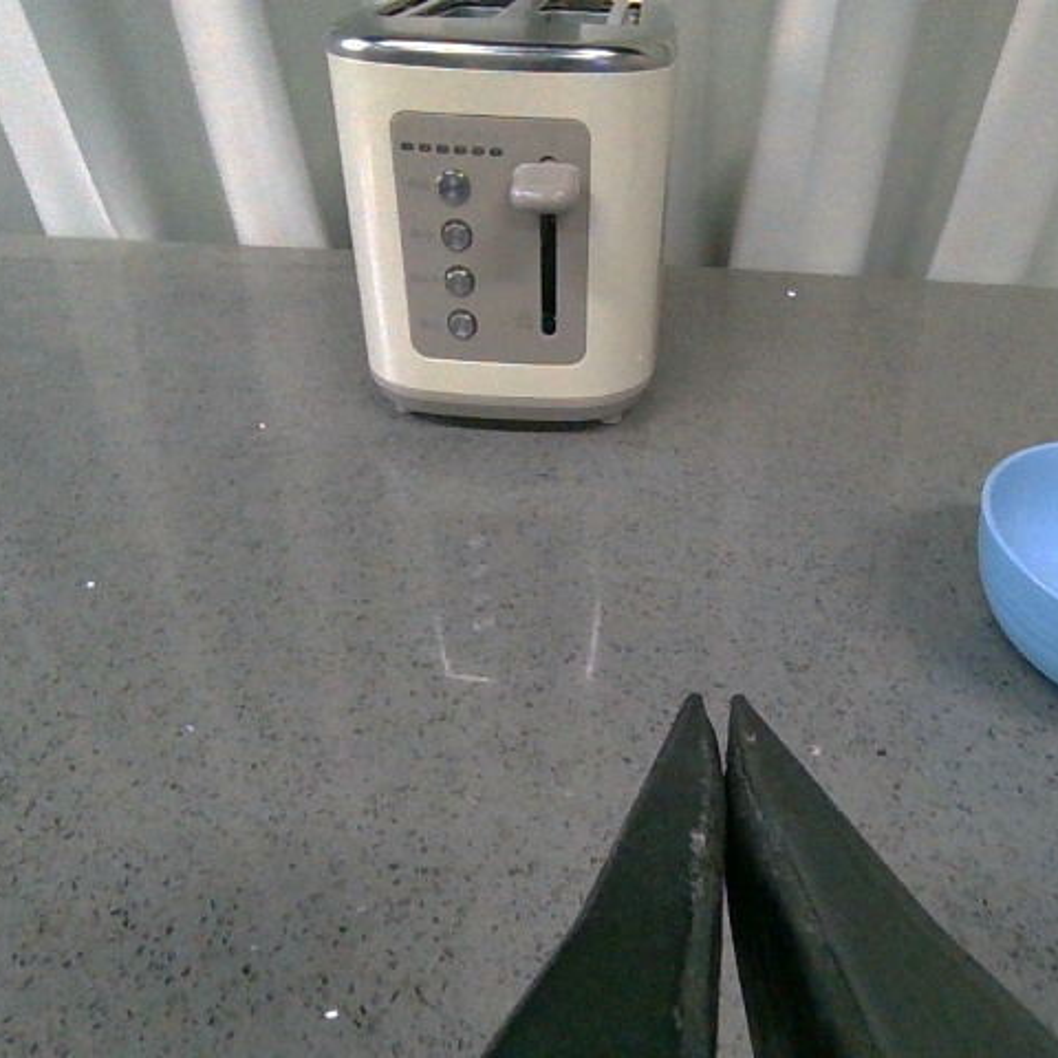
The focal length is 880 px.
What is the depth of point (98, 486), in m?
0.407
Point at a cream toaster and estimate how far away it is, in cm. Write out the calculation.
Location: (503, 208)
Opposite edges: (349, 211), (662, 211)
Span in pixels = 662 − 349 = 313 px
Physical span ≈ 14.1 cm
Distance = focal length × physical span ÷ span in pixels = 880 × 14.1 ÷ 313 = 39.6 cm
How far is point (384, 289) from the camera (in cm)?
40.8
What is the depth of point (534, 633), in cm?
33.2
